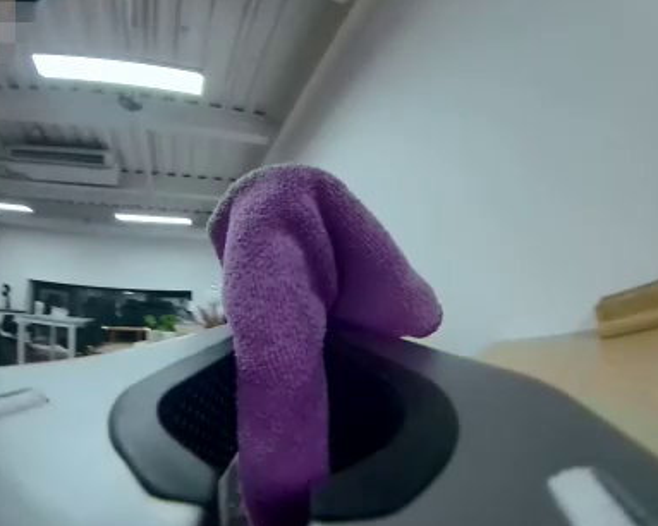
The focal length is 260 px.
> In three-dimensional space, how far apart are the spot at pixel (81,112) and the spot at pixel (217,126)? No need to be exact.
Around 128 cm
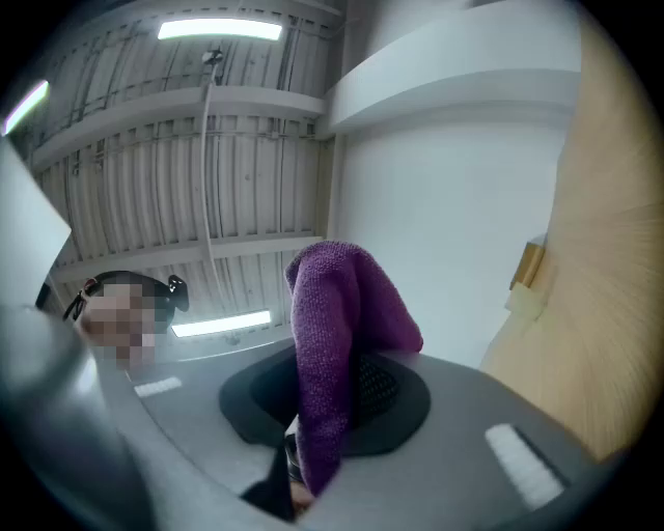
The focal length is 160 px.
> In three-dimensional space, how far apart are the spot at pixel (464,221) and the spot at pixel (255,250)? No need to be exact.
Around 173 cm
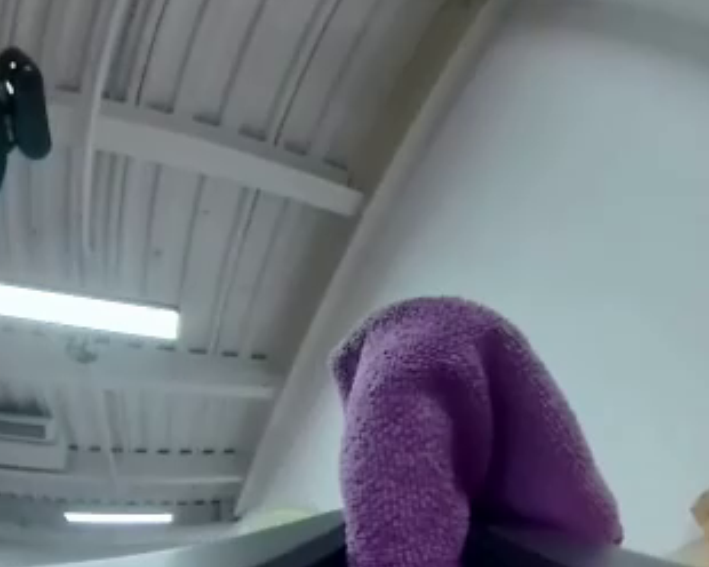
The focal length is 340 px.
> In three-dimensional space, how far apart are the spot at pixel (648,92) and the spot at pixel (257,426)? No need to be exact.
Around 339 cm
